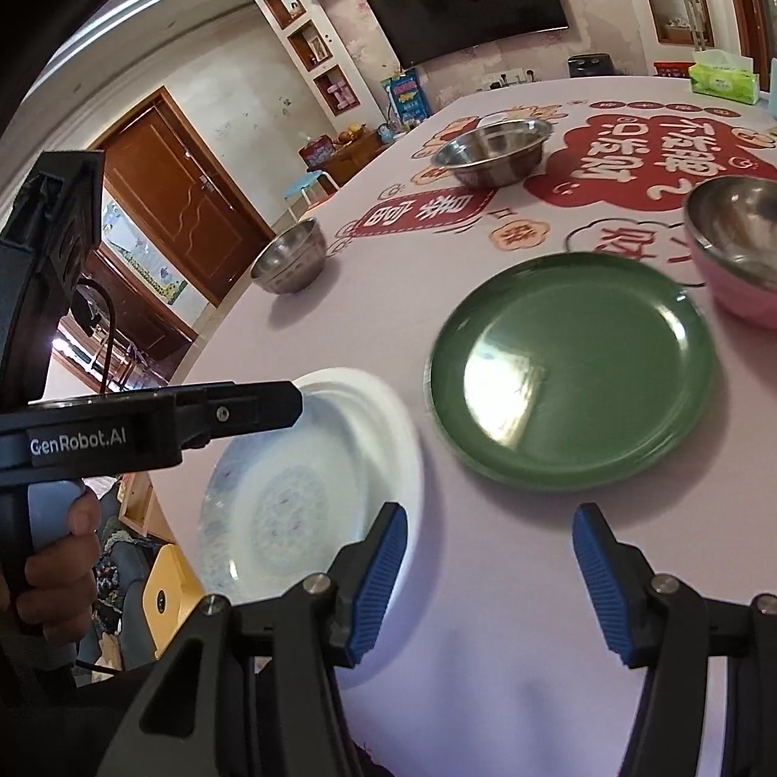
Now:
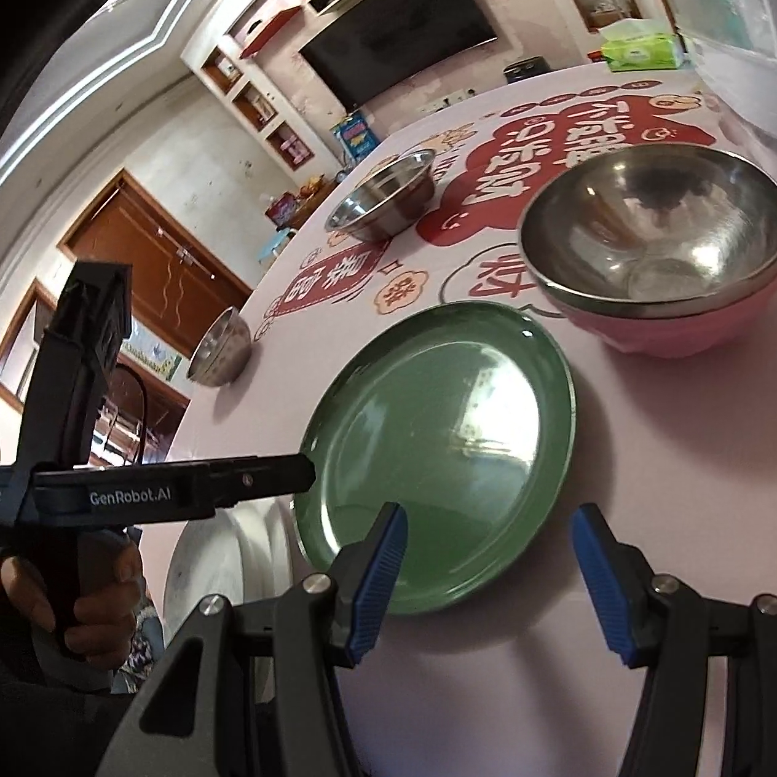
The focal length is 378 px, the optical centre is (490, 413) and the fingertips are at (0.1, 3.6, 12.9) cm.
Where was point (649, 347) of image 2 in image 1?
[764, 312]
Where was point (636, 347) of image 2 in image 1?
[757, 310]
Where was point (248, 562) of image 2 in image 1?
[354, 450]
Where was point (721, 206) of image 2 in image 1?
out of view
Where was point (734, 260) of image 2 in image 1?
out of view
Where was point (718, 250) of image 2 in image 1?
out of view
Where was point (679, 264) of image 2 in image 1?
[775, 267]
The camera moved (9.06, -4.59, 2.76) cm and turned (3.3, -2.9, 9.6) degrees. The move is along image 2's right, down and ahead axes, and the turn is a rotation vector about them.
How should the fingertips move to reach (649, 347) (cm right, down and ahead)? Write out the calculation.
Match in image 1: (764, 312)
Lens distortion: too large to triangulate
Estimated depth ≈ 13.1 cm
Right of the camera ≈ 5.9 cm
Down from the camera ≈ -2.5 cm
Offset = (right, down, depth) − fingertips = (5.9, -2.5, 13.1) − (0.1, 3.6, 12.9) = (5.8, -6.1, 0.2) cm
Between the fingers? no
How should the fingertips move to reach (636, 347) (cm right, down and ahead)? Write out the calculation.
Match in image 1: (757, 310)
Lens distortion: too large to triangulate
Estimated depth ≈ 13.6 cm
Right of the camera ≈ 5.6 cm
Down from the camera ≈ -2.5 cm
Offset = (right, down, depth) − fingertips = (5.6, -2.5, 13.6) − (0.1, 3.6, 12.9) = (5.5, -6.1, 0.7) cm
Between the fingers? no
